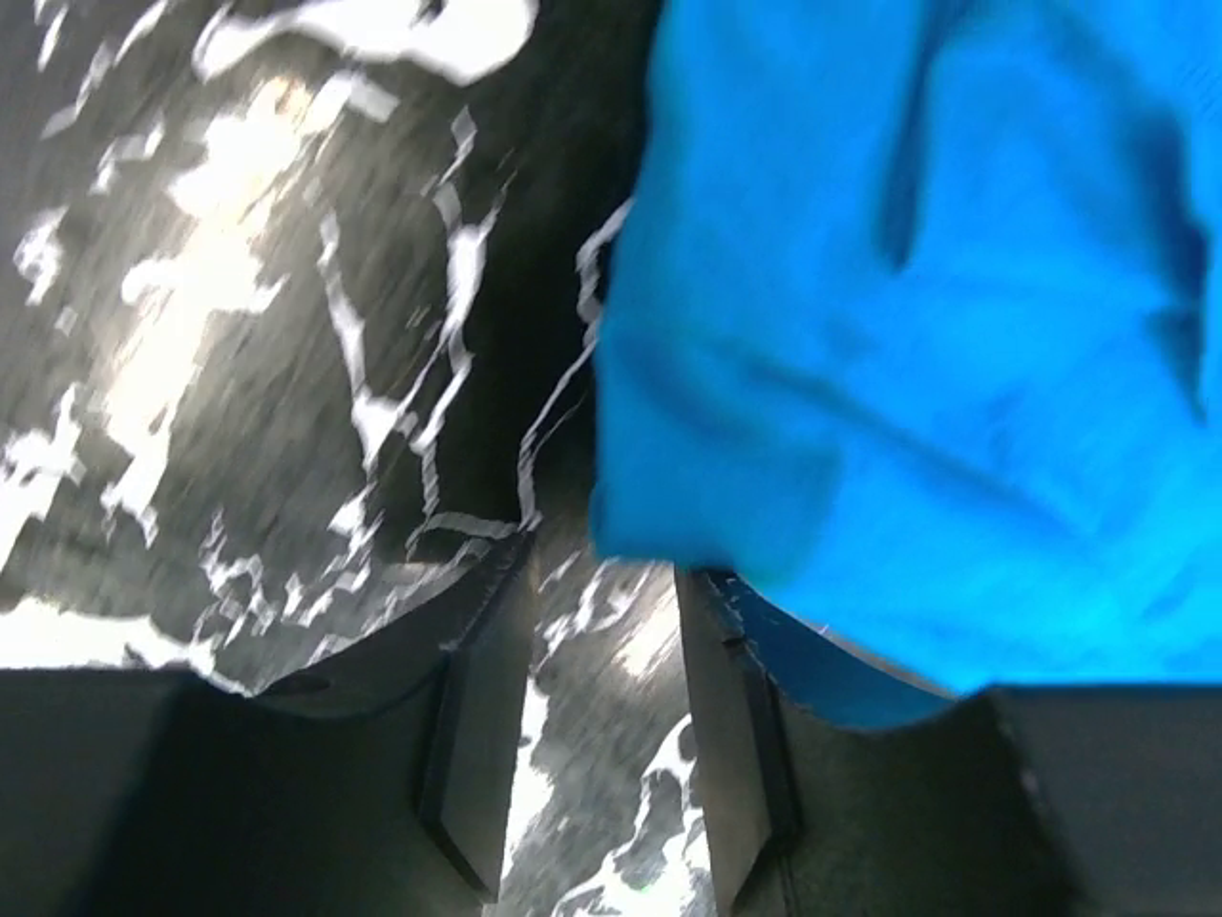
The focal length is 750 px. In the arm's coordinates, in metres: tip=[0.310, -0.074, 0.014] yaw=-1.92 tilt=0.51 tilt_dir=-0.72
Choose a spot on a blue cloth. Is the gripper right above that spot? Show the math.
Blue cloth: at (909, 344)
Going straight down, the gripper lands at: (603, 559)
Gap right in the image ≈ 0.058 m
Gap up in the image ≈ 0.043 m
Image right, in the arm's axes = (cos(yaw), sin(yaw)) = (cos(-1.92), sin(-1.92)) = (-0.342, -0.940)
Image up, in the arm's axes = (-sin(yaw), cos(yaw)) = (0.940, -0.342)
Move = gap right × image right + gap up × image up = 0.058 × (-0.342, -0.940) + 0.043 × (0.940, -0.342) = (0.021, -0.069) m
New position = tip + move = (0.310, -0.074) + (0.021, -0.069) = (0.331, -0.143) m
Distance to move = √(0.021² + (-0.069)²) = 0.072 m
Lined up (within 0.02 m)? 0.072 ≥ 0.02, so no
